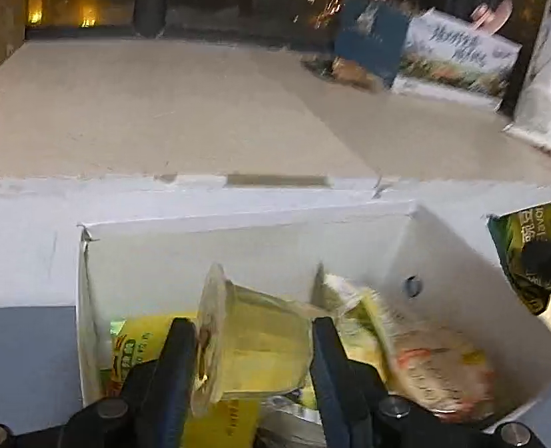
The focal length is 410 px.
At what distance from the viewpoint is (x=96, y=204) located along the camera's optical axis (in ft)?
0.919

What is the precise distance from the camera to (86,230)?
0.795ft

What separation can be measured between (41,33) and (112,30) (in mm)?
140

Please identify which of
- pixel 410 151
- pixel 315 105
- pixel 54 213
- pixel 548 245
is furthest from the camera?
pixel 315 105

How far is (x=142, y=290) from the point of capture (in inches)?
11.25

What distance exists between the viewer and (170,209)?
0.299m

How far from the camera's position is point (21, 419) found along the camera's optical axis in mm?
228

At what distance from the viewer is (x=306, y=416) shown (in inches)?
8.36

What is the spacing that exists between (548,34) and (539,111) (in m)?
0.176

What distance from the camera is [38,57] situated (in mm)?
524

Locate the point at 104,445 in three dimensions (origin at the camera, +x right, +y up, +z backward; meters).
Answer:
(-0.030, -0.040, -0.062)

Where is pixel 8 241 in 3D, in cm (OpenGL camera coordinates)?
(-20.7, -1.4, -27.0)

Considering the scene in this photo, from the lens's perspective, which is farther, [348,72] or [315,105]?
[348,72]

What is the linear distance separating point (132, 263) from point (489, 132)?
0.596 m

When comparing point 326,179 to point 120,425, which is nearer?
point 120,425

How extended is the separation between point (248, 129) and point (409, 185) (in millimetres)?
164

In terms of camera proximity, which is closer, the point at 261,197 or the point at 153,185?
the point at 153,185

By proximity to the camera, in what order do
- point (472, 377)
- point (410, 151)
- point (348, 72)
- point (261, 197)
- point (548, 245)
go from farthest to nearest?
point (348, 72) > point (410, 151) > point (261, 197) > point (472, 377) > point (548, 245)

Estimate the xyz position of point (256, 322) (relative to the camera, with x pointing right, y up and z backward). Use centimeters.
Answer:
(-0.5, -2.8, -11.6)

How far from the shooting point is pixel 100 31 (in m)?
0.665

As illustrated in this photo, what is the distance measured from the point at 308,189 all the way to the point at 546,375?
23.5cm

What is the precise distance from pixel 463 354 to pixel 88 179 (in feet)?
0.978

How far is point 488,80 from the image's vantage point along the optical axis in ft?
2.319
